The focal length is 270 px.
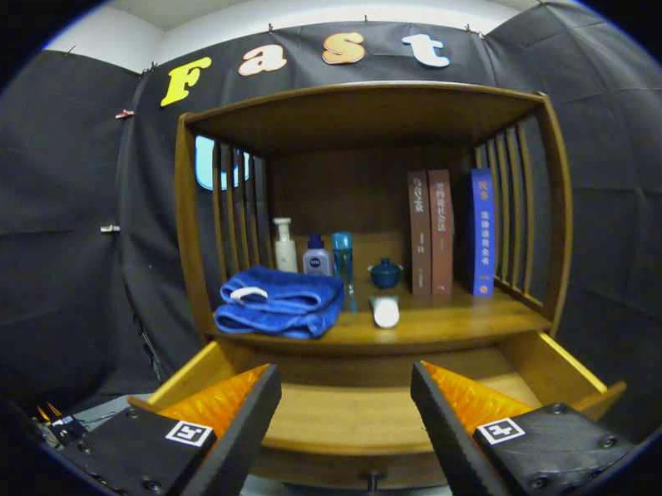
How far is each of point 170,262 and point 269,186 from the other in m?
0.76

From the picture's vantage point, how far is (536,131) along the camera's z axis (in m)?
0.78

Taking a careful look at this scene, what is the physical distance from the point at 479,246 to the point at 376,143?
13.46 inches

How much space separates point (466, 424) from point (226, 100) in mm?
1401

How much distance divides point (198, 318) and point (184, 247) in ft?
0.41

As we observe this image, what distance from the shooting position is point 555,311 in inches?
11.24

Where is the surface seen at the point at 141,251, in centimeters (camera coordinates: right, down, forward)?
(-91.5, 0.7, 108.8)

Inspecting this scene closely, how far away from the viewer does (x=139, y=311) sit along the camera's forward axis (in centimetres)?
106.3

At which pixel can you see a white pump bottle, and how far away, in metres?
(284,246), 0.590 metres

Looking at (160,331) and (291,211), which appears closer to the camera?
(291,211)

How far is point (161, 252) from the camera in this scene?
1.09 m

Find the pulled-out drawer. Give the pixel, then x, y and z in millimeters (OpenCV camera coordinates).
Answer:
(348, 419), at (22, 285, 321)

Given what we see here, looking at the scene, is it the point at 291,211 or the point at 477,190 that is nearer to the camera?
the point at 477,190

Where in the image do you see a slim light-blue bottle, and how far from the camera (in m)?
[343, 265], 0.576 m

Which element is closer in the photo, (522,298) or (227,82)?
(522,298)

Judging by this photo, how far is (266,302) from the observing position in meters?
0.41

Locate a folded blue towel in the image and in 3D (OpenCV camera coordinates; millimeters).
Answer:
(281, 302), at (-76, 95, 404)

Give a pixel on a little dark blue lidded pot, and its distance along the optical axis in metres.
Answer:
(385, 272), 0.570 metres

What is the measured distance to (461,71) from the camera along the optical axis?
2.926 feet

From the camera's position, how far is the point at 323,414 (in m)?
0.34

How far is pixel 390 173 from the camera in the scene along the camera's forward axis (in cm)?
64.3

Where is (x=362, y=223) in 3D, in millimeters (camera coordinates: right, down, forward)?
(78, -70, 680)

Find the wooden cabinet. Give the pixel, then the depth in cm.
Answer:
[561, 223], 26.6 cm
